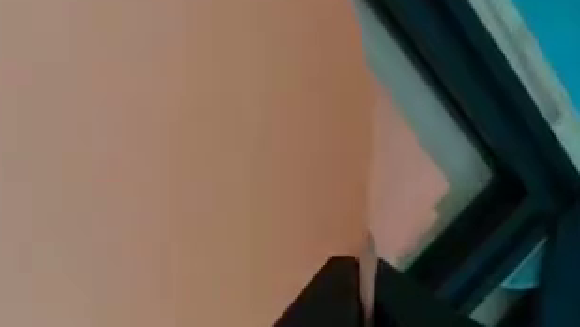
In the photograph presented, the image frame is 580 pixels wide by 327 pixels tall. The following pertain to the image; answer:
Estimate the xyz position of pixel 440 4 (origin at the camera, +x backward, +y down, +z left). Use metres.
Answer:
(-0.168, -0.043, -0.041)

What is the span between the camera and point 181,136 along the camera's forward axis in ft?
0.528

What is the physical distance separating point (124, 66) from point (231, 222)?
5.1cm

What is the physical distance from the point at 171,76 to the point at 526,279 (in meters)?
0.132

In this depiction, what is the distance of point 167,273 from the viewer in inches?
6.69

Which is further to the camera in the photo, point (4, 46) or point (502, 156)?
point (502, 156)

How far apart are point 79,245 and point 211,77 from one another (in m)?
0.056

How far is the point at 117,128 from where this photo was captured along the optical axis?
0.513 ft

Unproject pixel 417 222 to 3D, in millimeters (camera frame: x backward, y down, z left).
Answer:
(-196, 19, -41)

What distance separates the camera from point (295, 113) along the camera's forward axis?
0.168 meters

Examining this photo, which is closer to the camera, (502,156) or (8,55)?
(8,55)

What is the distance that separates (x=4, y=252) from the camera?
158 mm

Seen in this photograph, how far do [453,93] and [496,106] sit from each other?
0.60 inches

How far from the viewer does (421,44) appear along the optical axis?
0.561 feet

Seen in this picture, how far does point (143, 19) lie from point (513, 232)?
0.426ft

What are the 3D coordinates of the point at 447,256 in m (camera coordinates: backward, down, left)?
(-0.196, 0.030, -0.052)

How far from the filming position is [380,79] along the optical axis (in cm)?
17.5

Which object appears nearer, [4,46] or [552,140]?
[4,46]

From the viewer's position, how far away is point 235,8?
156 millimetres

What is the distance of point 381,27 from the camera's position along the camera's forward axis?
6.74 inches

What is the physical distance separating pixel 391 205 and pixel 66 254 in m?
0.096
